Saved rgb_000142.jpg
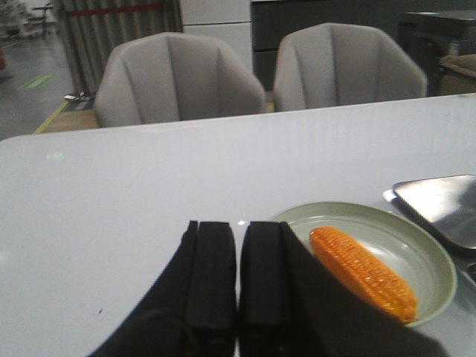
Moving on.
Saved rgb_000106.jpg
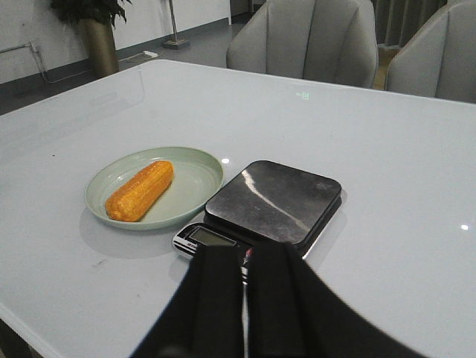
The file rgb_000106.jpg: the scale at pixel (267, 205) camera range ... 44.6 centimeters.
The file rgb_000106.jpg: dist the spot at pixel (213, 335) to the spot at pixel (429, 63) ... 111.1 centimeters.
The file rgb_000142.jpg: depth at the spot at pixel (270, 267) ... 9.2 centimeters.
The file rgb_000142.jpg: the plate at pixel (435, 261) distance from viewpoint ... 38.2 centimeters.
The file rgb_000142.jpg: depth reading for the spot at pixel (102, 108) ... 98.7 centimeters.
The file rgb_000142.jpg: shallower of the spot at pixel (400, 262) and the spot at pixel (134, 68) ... The spot at pixel (400, 262).
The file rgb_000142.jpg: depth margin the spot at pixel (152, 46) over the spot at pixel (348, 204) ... 63.6 centimeters.
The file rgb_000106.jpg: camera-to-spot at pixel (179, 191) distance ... 54.1 centimeters.
